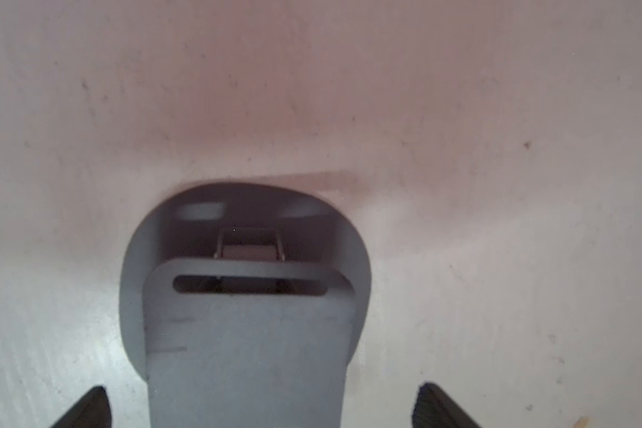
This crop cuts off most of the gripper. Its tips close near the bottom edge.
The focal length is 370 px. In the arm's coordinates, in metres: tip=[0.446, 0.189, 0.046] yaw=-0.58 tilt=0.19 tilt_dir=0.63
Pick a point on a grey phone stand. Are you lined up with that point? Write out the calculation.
Grey phone stand: at (248, 346)
Spot straight below the gripper: (266, 365)
Offset right in the picture ~ -0.005 m
Offset up in the picture ~ 0.006 m
Picture right, in the arm's axes = (cos(yaw), sin(yaw)) = (cos(-0.58), sin(-0.58)) = (0.836, -0.548)
Picture up, in the arm's axes = (-sin(yaw), cos(yaw)) = (0.548, 0.836)
Move = offset right * picture right + offset up * picture up = -0.005 * (0.836, -0.548) + 0.006 * (0.548, 0.836) = (-0.001, 0.008) m
New position = tip + move = (0.446, 0.189) + (-0.001, 0.008) = (0.445, 0.197) m
Length of the move = sqrt((-0.001)**2 + 0.008**2) = 0.008 m
Lined up (within 0.02 m)? 0.008 < 0.02, so yes
